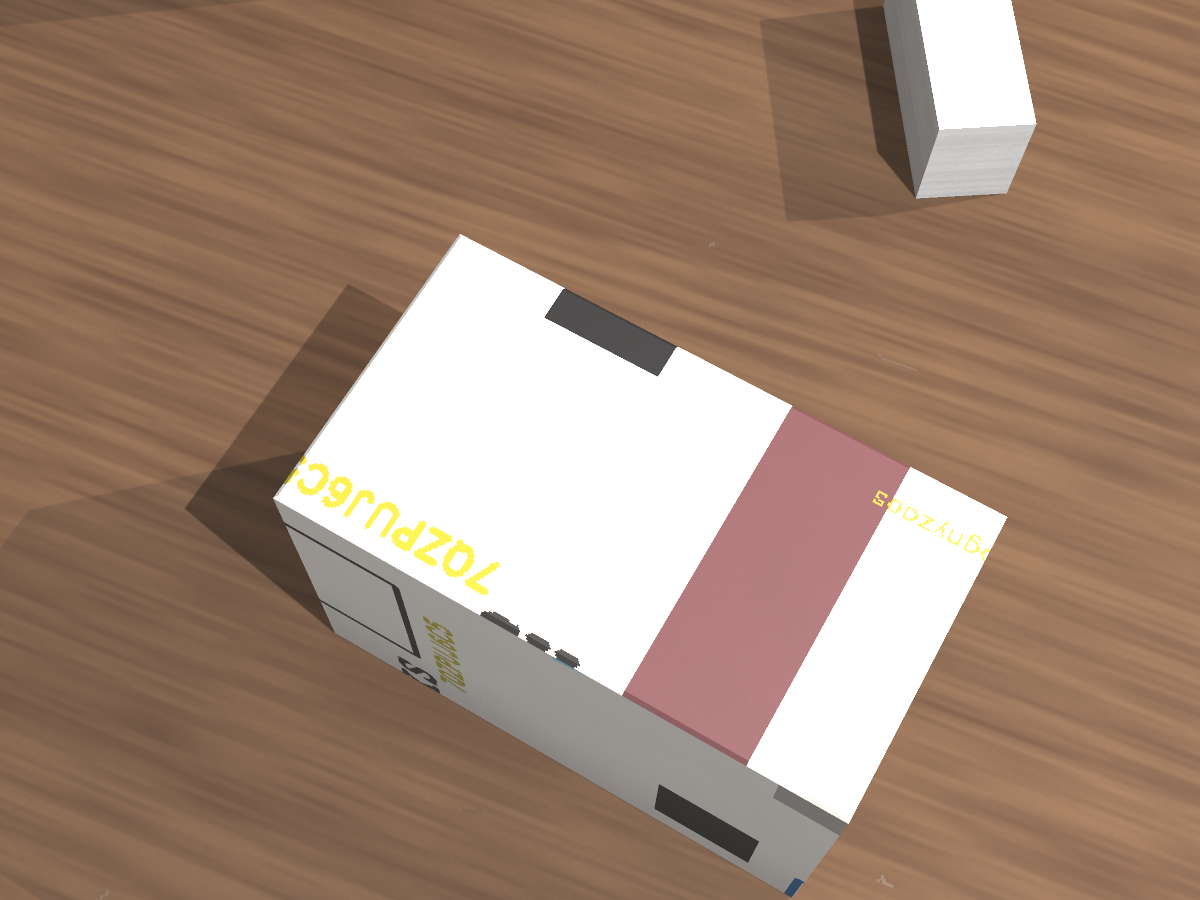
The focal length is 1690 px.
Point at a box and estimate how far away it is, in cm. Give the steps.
Location: (632, 559)
Endpoints: (333, 413), (906, 710)
Size in pixels = √((906 − 333)² + (710 − 413)²) = 645 px
Real size ≈ 11.4 cm
Depth = focal length × real size ÷ size in pixels = 1690 × 11.4 ÷ 645 = 29.9 cm
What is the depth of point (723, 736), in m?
0.284
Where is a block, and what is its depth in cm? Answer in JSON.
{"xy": [960, 93], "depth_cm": 39.9}
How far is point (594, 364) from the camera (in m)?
0.312
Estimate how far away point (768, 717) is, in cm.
28.6
